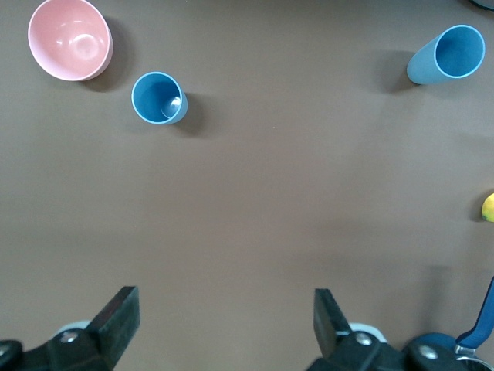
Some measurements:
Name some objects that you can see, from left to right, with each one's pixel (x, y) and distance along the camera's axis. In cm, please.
pink bowl: [71, 40]; 53.0 cm
blue cup: [157, 97]; 54.0 cm
blue cup: [457, 52]; 50.5 cm

